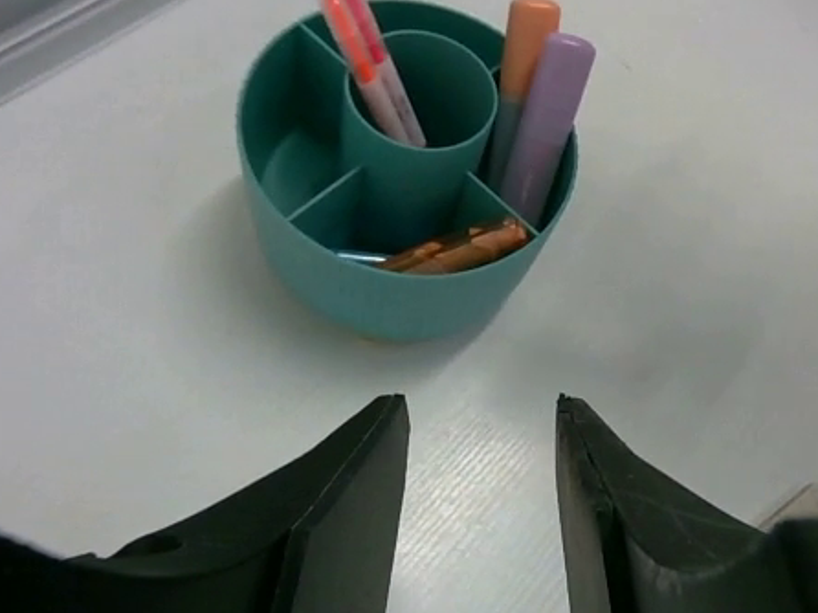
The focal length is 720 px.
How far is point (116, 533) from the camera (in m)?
0.309
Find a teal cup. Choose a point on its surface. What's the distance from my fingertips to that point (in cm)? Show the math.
Where the fingertips would meet: at (475, 413), depth ~ 14.9 cm
Teal cup: at (380, 211), depth ~ 32.1 cm
Forward = object depth - fingertip depth = 32.1 - 14.9 = 17.2 cm
Right of the fingertips ~ -5.0 cm
Down from the fingertips ~ -6.8 cm
Straight-line distance = sqrt(forward**2 + right**2 + down**2) = sqrt(17.2**2 + (-5.0)**2 + (-6.8)**2) = 19.2 cm
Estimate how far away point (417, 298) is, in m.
0.303
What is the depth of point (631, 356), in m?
0.400
